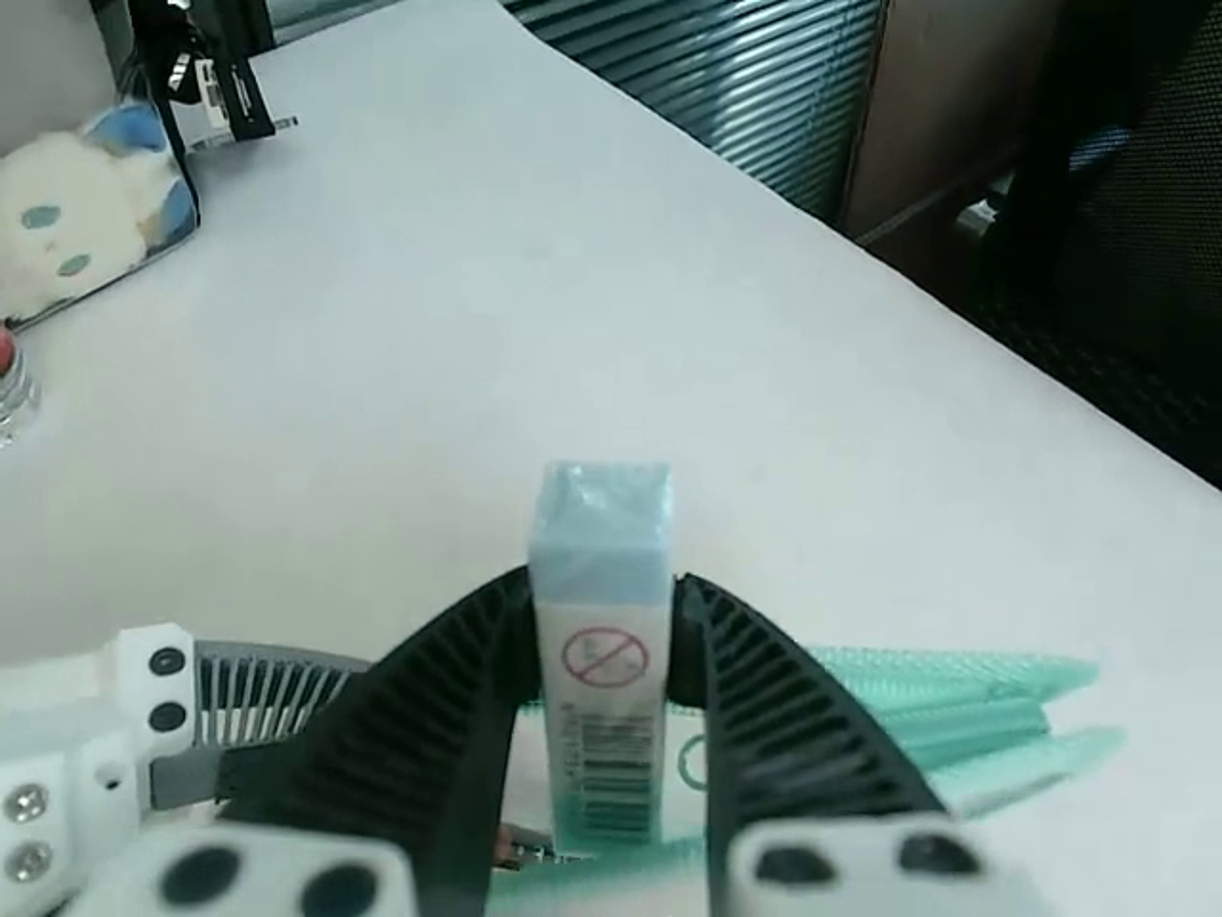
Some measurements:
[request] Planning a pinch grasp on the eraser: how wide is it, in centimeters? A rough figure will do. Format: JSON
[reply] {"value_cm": 2}
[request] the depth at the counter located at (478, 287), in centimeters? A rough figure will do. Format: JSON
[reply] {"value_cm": 48}
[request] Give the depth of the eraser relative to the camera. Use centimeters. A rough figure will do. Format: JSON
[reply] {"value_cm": 12}
